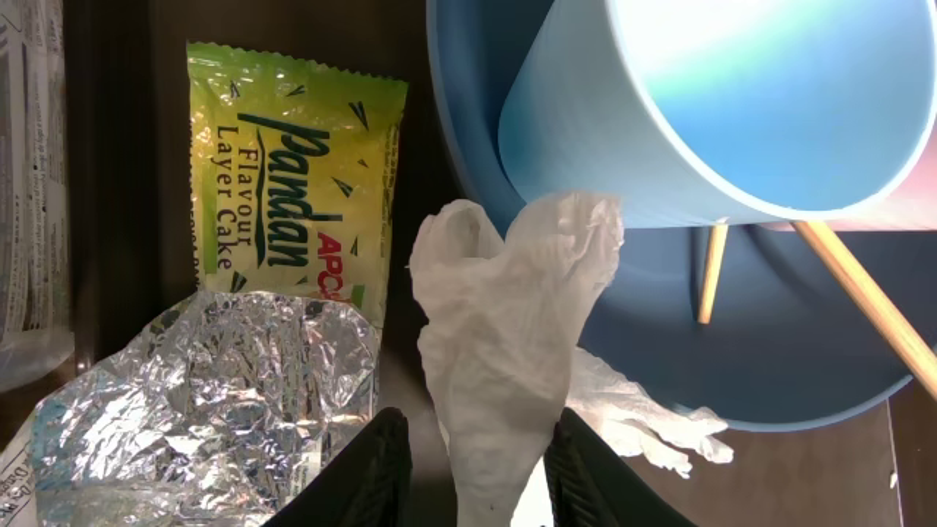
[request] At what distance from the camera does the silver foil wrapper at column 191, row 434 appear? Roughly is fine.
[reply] About 12 cm.
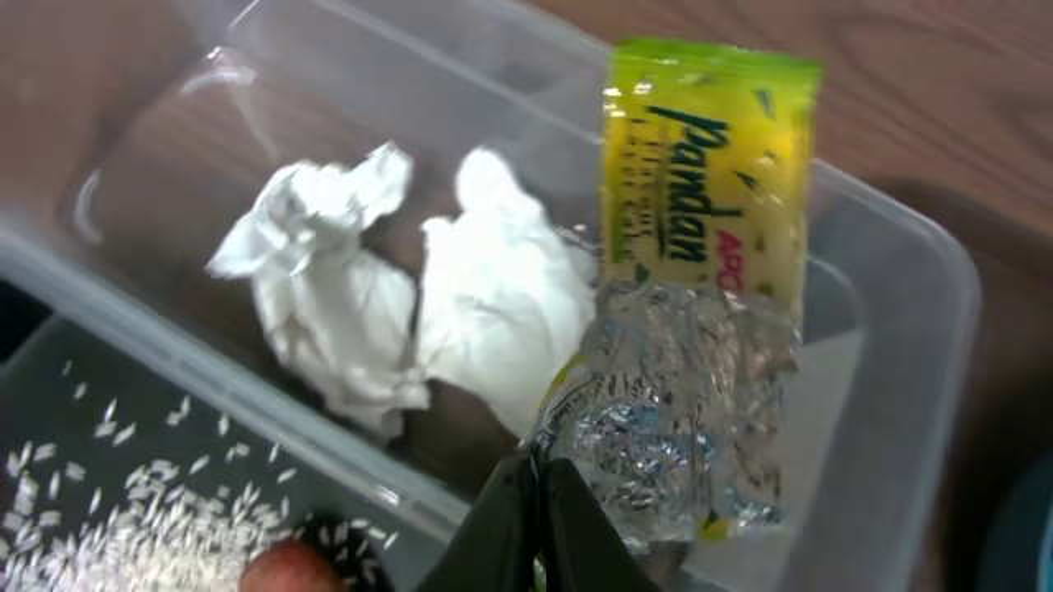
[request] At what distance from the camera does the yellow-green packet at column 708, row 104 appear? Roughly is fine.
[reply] About 14 cm.
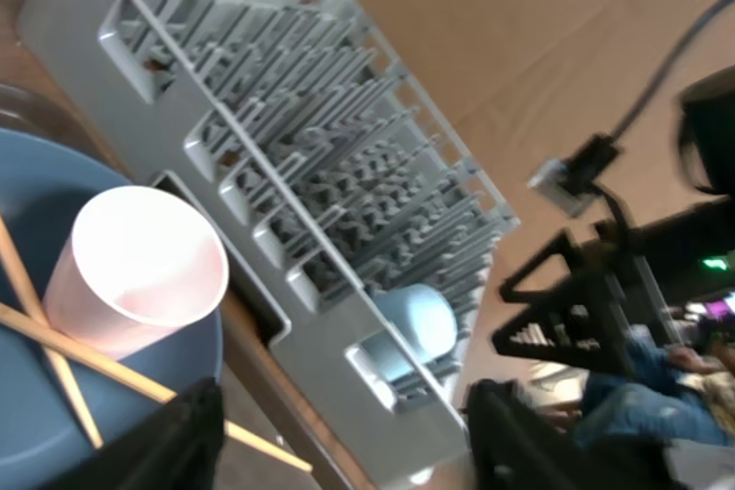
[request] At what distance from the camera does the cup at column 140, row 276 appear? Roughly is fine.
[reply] About 24 cm.
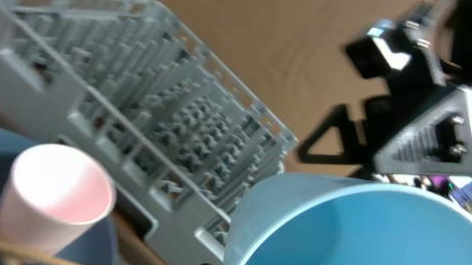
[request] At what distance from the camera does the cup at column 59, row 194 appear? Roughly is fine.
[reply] About 27 cm.
